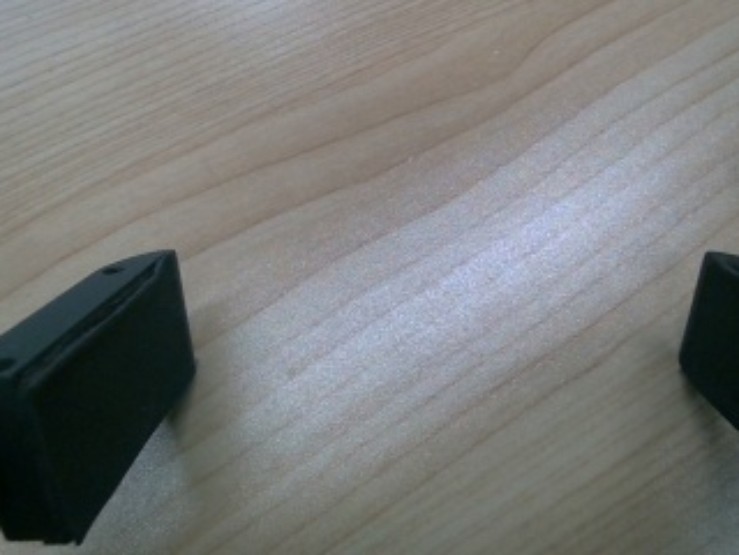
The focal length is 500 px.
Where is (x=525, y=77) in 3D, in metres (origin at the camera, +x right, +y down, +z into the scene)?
(0.039, -0.050, 0.123)

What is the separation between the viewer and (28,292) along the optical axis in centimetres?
10.9

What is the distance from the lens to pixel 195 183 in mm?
116

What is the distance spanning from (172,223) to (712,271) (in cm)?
10.5

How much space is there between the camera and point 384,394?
96 millimetres

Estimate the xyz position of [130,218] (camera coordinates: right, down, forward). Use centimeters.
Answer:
(-5.2, -1.3, 11.4)

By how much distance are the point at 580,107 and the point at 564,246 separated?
3.8 centimetres

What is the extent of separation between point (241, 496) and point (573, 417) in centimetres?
6.3

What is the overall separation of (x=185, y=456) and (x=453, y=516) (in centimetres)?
5.0

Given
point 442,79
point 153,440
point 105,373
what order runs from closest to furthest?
point 105,373
point 153,440
point 442,79

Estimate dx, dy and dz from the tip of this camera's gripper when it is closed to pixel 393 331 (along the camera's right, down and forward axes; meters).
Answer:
(-0.013, 0.009, -0.010)

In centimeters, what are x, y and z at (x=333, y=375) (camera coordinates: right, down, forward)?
(-0.7, 1.9, 9.8)

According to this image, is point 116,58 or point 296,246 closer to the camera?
point 296,246

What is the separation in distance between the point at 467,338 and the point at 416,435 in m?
0.021

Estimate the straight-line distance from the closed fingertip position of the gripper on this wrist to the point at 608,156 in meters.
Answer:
0.049

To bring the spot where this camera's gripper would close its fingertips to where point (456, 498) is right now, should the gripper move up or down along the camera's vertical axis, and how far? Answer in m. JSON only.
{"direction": "down", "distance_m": 0.038}

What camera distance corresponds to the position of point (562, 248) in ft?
0.345

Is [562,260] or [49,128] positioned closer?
[562,260]

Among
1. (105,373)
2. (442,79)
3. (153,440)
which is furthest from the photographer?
(442,79)

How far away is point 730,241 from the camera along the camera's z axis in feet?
0.340

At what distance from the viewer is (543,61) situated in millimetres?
125

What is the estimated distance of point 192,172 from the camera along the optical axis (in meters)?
0.118

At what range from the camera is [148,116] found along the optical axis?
0.125 metres

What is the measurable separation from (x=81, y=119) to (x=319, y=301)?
3.00 inches

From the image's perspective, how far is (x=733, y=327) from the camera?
72 mm

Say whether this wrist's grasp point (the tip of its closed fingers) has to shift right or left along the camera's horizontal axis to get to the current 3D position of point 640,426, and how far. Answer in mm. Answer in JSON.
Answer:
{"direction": "right", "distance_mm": 34}

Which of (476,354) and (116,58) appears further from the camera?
(116,58)
